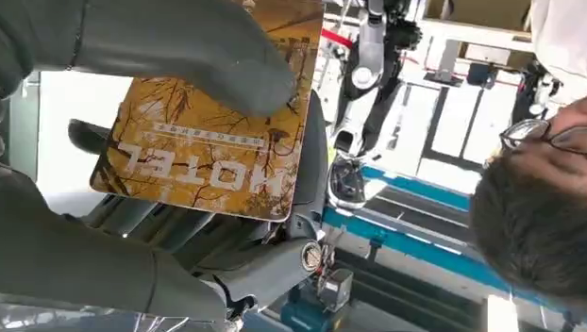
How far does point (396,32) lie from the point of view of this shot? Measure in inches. 67.5
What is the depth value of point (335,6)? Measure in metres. 6.504
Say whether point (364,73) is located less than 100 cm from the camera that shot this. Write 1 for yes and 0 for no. 0
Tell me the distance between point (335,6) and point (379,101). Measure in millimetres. 5263
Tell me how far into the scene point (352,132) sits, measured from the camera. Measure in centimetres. 170.5
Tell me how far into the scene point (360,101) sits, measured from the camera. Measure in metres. 1.675
